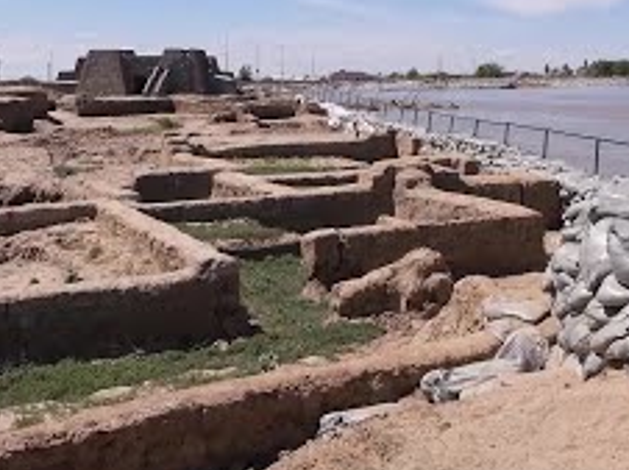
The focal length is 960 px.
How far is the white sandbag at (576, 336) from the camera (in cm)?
646.1
